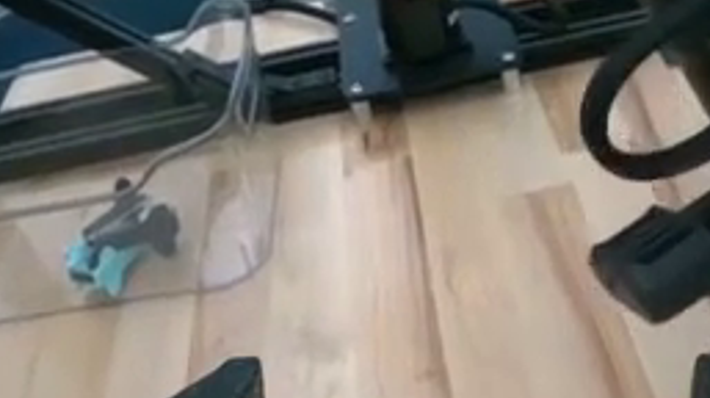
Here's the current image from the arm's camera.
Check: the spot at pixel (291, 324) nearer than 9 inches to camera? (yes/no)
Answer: No
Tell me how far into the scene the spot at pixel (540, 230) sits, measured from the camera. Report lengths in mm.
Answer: 513 millimeters
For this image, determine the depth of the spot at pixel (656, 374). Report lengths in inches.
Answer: 16.4 inches
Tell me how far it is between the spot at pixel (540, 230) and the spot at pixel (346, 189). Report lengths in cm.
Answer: 13.5 centimeters
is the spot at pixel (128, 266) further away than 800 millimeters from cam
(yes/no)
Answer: No
